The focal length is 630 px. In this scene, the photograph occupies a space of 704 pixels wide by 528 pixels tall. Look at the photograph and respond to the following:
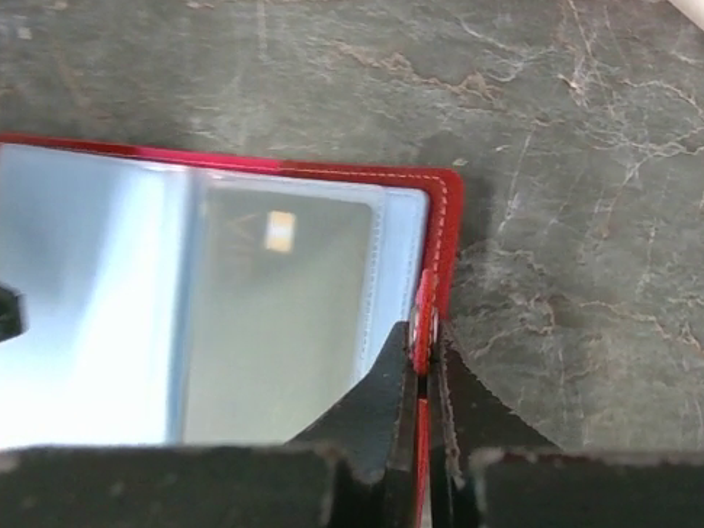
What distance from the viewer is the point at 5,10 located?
21.6cm

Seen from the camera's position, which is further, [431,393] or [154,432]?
[154,432]

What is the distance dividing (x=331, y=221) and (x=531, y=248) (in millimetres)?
58

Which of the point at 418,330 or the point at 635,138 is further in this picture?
the point at 635,138

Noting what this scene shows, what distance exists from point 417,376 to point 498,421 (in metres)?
0.02

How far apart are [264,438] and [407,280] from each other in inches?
2.58

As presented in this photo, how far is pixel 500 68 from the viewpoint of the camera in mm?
173

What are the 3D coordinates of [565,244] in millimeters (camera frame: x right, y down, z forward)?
(60, -6, 170)

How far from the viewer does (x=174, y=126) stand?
0.20 metres

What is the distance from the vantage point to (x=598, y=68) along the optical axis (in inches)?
6.52

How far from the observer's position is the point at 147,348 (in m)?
0.20

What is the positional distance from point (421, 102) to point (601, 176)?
0.06m

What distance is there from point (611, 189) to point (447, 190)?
4.5 cm

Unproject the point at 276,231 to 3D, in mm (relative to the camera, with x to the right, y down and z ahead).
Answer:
(-21, -10, 189)

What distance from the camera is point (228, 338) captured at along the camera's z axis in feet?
0.64

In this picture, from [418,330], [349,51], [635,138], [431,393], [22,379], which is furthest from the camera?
[22,379]

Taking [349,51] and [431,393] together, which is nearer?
[431,393]

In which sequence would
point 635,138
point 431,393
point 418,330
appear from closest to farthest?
point 431,393
point 418,330
point 635,138

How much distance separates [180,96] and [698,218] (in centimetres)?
15.6

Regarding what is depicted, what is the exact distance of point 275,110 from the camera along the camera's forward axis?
0.630 feet

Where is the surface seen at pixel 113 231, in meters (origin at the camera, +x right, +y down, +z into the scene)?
(-0.071, -0.010, 0.200)

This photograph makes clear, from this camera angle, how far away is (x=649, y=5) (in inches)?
6.36

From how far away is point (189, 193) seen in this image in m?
0.19
